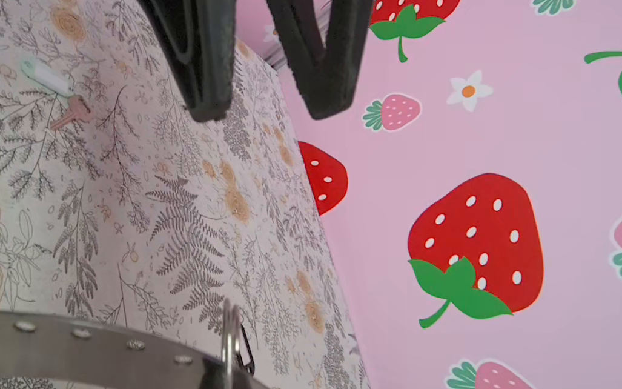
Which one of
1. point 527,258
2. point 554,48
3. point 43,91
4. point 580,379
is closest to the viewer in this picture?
point 43,91

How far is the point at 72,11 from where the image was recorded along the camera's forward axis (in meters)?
0.370

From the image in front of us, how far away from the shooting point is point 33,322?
0.299 feet

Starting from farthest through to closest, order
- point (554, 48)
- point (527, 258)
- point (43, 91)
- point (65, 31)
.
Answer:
point (554, 48)
point (527, 258)
point (65, 31)
point (43, 91)

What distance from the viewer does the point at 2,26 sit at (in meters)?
0.288

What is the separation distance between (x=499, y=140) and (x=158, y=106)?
492 mm

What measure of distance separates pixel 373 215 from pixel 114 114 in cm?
46.5

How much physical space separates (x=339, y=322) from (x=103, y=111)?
42.0 centimetres

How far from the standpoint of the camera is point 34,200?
0.847ft

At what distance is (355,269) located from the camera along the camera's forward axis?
70.6 centimetres

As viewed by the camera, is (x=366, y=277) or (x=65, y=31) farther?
(x=366, y=277)

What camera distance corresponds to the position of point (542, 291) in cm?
59.0

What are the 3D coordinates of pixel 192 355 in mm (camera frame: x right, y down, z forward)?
(-28, 35, 95)

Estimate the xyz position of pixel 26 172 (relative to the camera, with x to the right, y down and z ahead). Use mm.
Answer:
(-206, -14, 261)

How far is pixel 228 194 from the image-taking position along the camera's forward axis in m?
0.489

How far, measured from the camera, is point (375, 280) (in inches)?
27.00

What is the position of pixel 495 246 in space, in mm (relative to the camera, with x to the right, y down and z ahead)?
(241, 63, 627)

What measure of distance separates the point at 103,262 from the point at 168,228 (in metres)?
0.083

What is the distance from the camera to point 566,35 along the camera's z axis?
65.3 centimetres

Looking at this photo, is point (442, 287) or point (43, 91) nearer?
point (43, 91)

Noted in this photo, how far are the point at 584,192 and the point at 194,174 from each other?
1.612ft

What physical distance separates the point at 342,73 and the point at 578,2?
27.60 inches

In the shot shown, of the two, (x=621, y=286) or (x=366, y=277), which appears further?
(x=366, y=277)
